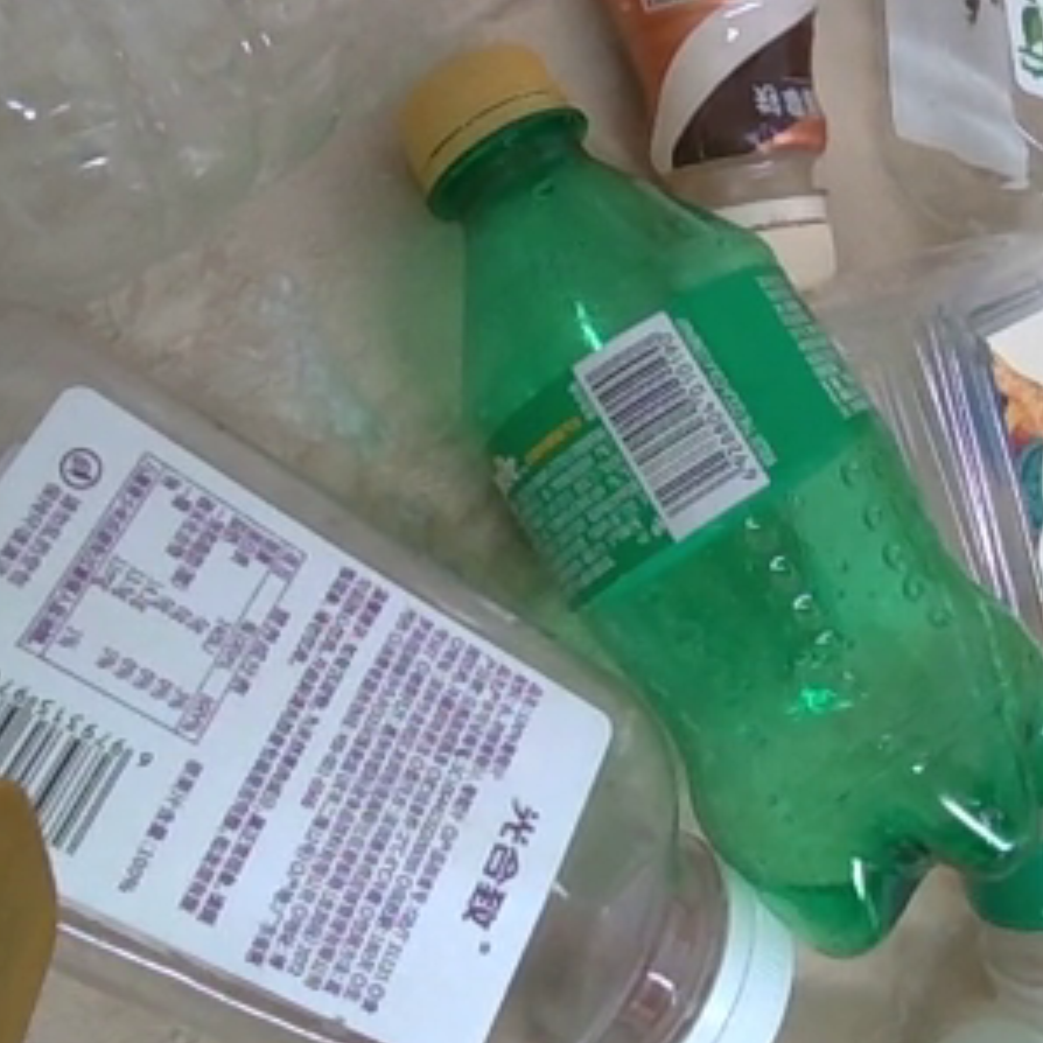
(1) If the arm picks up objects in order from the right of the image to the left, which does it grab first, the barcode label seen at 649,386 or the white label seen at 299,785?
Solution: the barcode label
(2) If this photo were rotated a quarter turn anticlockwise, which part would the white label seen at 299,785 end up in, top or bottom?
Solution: bottom
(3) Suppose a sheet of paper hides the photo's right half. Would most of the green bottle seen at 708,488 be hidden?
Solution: yes
